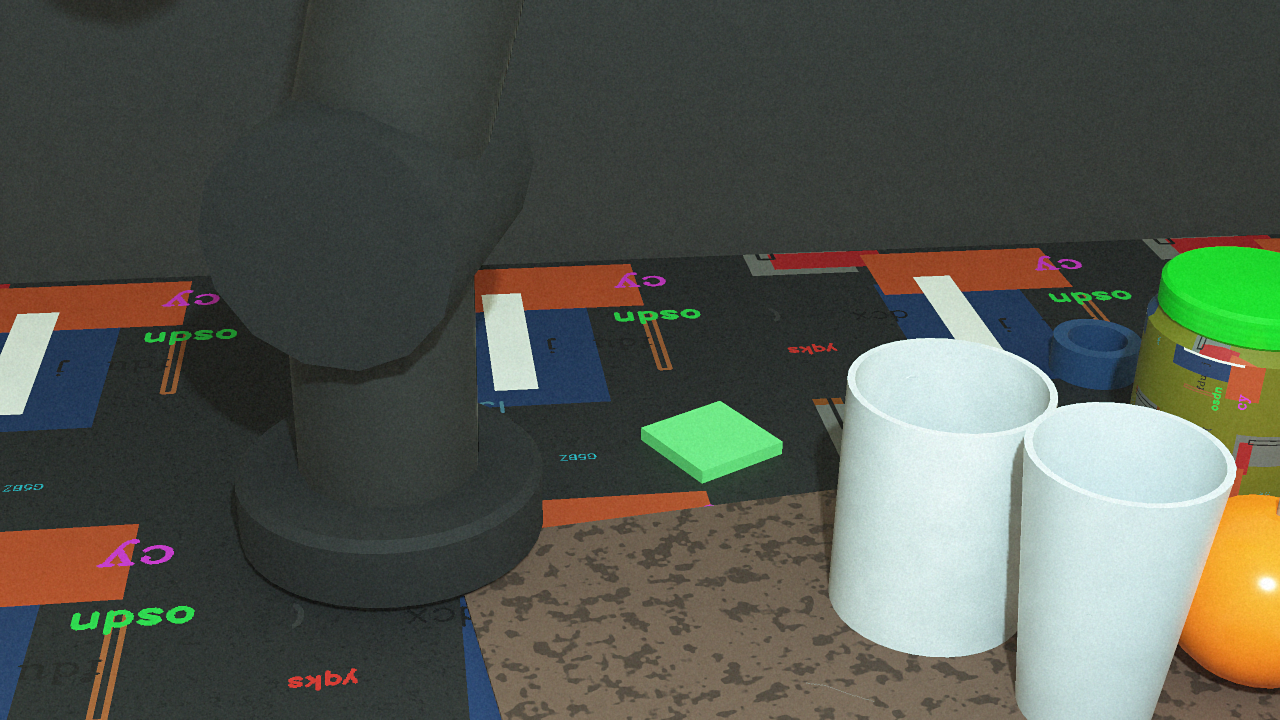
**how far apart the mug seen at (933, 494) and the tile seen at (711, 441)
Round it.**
0.19 m.

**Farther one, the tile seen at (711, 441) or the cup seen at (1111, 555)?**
The tile.

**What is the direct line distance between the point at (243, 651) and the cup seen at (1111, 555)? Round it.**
0.34 m.

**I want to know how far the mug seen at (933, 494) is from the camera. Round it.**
0.65 m.

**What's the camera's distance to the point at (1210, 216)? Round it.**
1.23 m.

